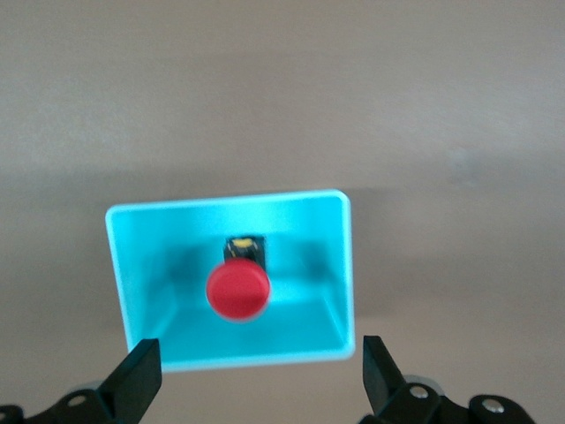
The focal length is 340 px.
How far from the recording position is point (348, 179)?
272 mm

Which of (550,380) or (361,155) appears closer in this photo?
(361,155)

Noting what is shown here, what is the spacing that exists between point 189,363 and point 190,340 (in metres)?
0.02

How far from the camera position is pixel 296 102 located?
10.25 inches

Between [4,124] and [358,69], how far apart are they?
0.27 meters

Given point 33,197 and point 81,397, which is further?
point 33,197

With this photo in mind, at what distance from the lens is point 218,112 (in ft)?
0.85

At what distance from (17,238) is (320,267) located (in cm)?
24.6

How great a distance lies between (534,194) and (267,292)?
0.771 ft

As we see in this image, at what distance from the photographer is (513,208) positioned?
280 millimetres

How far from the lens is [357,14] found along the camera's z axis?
0.820 ft

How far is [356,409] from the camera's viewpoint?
311 millimetres

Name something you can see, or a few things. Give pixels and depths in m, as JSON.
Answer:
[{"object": "button", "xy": [237, 291], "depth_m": 0.204}, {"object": "box", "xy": [119, 265], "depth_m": 0.209}]

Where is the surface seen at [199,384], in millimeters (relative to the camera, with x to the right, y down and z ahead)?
(-77, 150, 303)

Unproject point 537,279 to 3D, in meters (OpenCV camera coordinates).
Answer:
(0.217, 0.055, 0.292)

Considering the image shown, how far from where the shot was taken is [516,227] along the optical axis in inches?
11.13

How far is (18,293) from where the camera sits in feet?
0.93

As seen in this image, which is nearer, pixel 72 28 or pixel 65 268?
pixel 72 28
